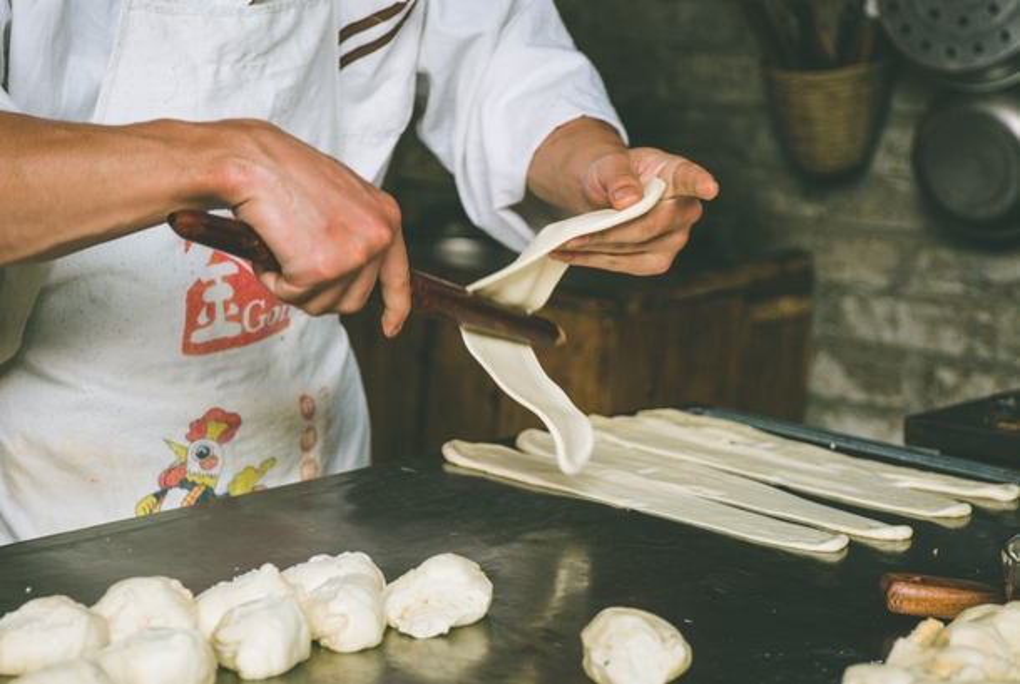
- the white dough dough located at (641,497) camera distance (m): 1.430
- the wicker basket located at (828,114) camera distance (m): 2.264
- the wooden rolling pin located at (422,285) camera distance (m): 1.360
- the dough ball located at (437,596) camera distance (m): 1.178
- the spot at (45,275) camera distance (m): 1.407
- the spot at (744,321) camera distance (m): 2.410
